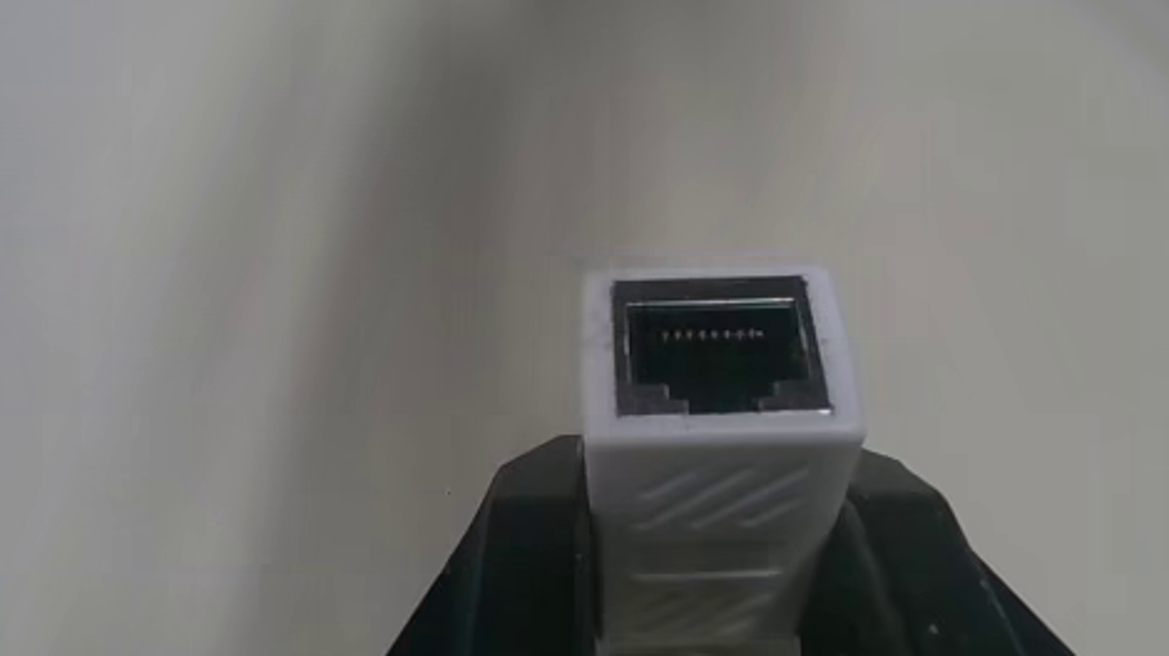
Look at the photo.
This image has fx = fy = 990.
breadth of the white coupler: 0.02 m
the white coupler z-depth: 0.07 m
